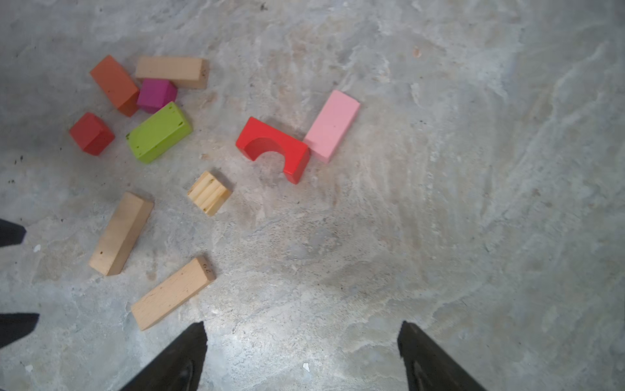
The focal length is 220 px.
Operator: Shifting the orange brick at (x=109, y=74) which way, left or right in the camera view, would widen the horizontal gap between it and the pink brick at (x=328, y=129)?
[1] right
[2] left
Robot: 2
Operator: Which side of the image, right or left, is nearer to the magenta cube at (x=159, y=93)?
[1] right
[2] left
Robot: 2
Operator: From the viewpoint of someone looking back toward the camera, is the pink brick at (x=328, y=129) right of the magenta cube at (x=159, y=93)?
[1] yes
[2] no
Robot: 2
